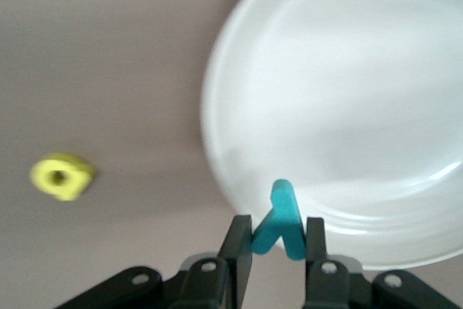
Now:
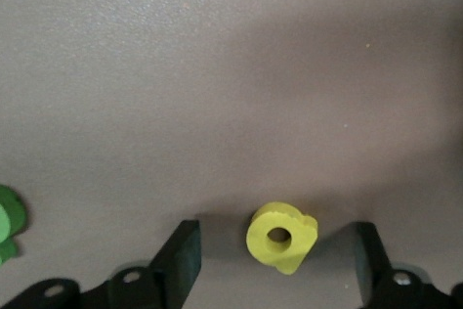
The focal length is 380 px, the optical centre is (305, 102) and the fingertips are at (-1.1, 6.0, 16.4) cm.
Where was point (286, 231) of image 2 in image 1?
[64, 173]
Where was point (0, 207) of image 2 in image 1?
out of view
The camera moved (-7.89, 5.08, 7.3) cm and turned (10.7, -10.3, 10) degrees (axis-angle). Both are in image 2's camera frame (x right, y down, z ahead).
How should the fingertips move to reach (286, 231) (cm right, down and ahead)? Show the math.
Match in image 1: (64, 173)
Lens distortion: small
With the camera's turn undone = (64, 173) rotated by (-10.7, 10.3, -10) degrees = (160, 275)
Parallax in x = 160 − 286 = -126 px
Pixels from centre = 160 − 305 = -145 px
Depth = (focal length × move right − pixels from centre × move ahead) / parallax = (380 × (-7.89) − (-145) × 7.3) / (-126) = (-2998.2 − (-1058.5)) / (-126) = -1939.7 / (-126) = 15.4 cm
Right of the camera = (x − centre x) × depth / focal length = (286 − 305) × 15.4 / 380 = -0.8 cm
Down from the camera = (y − centre y) × depth / focal length = (231 − 102) × 15.4 / 380 = 5.2 cm
Offset = (right, down, depth) − fingertips = (-0.8, 5.2, 15.4) − (-1.1, 6.0, 16.4) = (0.3, -0.8, -1.0) cm
Between the fingers? yes
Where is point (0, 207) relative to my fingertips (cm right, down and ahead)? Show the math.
Match in image 1: out of view, so can't triangulate
Estimated depth ≈ 15.0 cm
Right of the camera ≈ -12.2 cm
Down from the camera ≈ 4.2 cm
Offset = (right, down, depth) − fingertips = (-12.2, 4.2, 15.0) − (-1.1, 6.0, 16.4) = (-11.1, -1.8, -1.4) cm
Between the fingers? no
